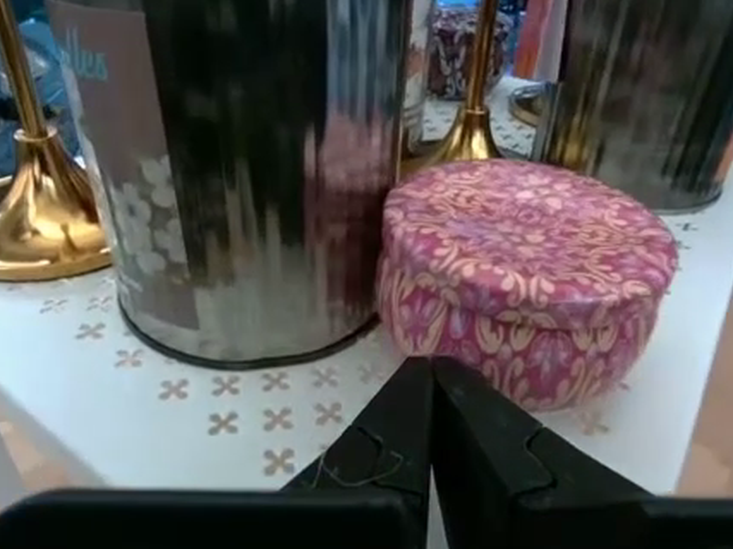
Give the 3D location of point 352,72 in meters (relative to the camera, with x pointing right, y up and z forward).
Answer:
(-0.003, 0.038, 0.106)

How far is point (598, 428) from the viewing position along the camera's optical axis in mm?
123

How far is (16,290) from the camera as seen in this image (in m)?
0.152

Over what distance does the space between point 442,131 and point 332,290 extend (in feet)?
0.526

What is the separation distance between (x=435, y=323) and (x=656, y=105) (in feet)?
0.425

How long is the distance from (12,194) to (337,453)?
149 millimetres

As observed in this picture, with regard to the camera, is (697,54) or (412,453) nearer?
(412,453)

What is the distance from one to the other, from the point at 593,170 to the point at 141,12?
0.546ft

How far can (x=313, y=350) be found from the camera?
13.6 cm

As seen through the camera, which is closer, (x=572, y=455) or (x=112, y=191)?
(x=572, y=455)

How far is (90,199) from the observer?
0.171 metres

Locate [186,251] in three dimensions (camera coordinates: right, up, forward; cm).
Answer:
(-3.7, 0.5, 11.3)

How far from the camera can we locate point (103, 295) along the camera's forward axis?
15.2cm

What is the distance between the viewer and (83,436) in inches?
4.49

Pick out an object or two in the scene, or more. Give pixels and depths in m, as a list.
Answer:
- pink round tin (527, 278): 0.105 m

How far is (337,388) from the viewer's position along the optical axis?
0.129 metres

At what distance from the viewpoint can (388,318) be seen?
12.6 cm

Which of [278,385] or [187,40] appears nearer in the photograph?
[187,40]
